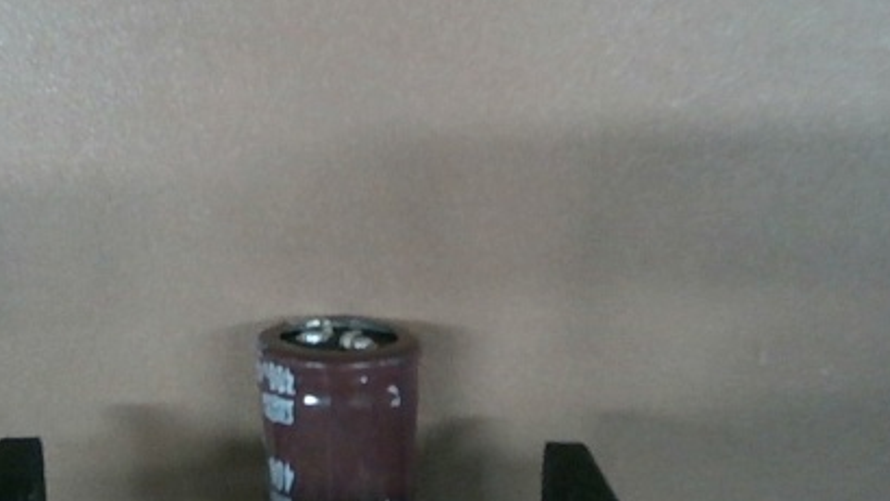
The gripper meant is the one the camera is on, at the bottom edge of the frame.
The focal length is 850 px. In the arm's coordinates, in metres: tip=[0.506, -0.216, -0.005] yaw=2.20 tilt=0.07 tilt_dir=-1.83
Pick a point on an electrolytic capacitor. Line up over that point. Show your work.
Electrolytic capacitor: pixel (336, 377)
Where the gripper would land: (293, 487)
Error right in the image ≈ 0.011 m
Error up in the image ≈ 0.028 m
Image right, in the arm's axes = (cos(yaw), sin(yaw)) = (cos(2.20), sin(2.20)) = (-0.589, 0.808)
Image up, in the arm's axes = (-sin(yaw), cos(yaw)) = (-0.808, -0.589)
Move = error right * image right + error up * image up = 0.011 * (-0.589, 0.808) + 0.028 * (-0.808, -0.589) = (-0.029, -0.008) m
Target = tip + move = (0.506, -0.216) + (-0.029, -0.008) = (0.477, -0.224) m
Distance to move = sqrt((-0.029)^2 + (-0.008)^2) = 0.030 m
Lined up before the move (within 0.02 m)? 0.030 >= 0.02, so no
